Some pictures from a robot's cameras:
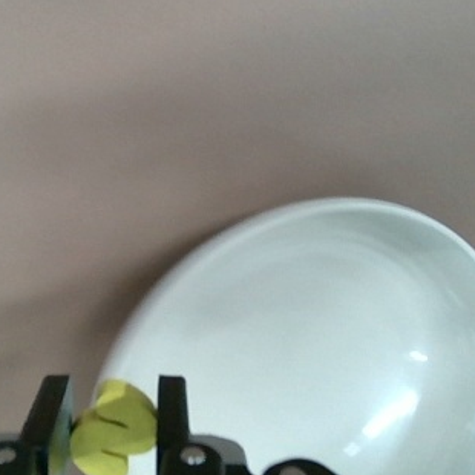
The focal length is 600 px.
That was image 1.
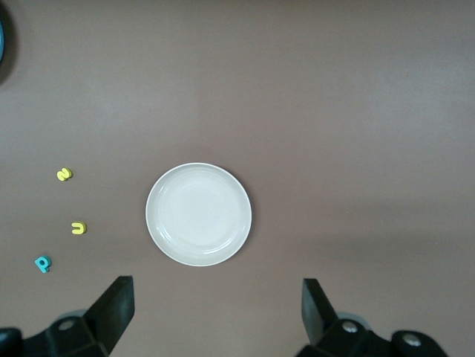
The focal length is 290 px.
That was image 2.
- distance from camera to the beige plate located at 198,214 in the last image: 55.3 cm.
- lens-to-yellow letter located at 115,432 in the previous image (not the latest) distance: 15.8 cm.
